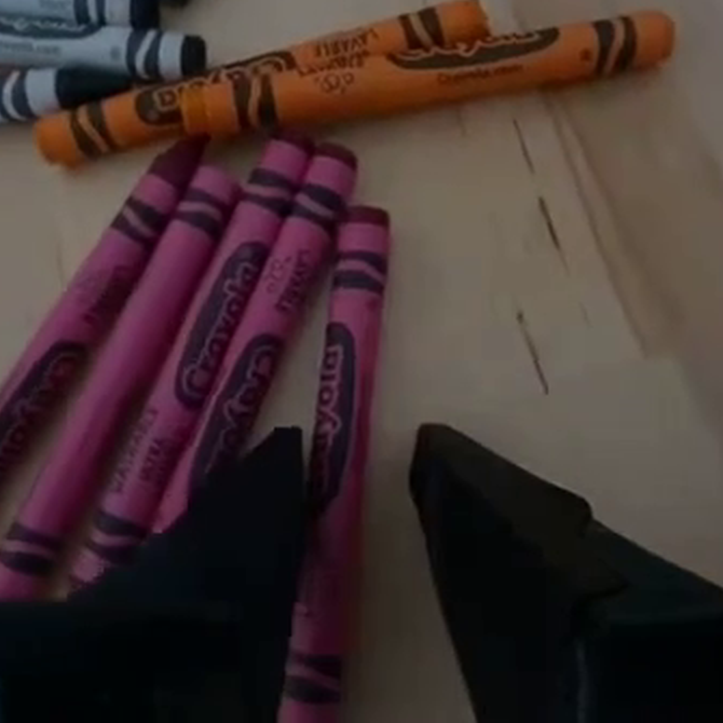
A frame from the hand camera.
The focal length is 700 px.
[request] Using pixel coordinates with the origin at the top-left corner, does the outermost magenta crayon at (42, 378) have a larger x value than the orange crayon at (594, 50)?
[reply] no
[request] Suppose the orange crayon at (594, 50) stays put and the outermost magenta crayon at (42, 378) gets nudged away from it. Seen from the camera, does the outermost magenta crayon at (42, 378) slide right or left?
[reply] left
